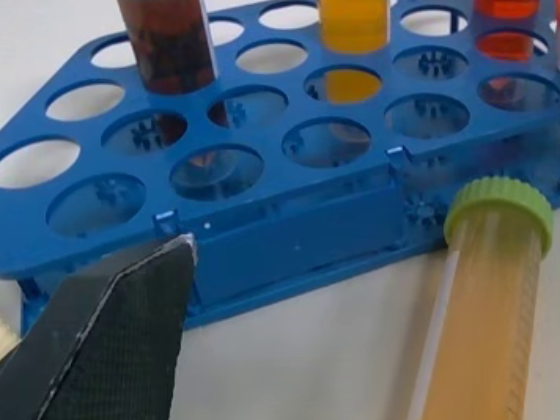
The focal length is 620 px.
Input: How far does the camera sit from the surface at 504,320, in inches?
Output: Somewhere near 6.3 inches.
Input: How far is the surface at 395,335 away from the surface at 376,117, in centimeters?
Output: The distance is about 7.1 centimeters.
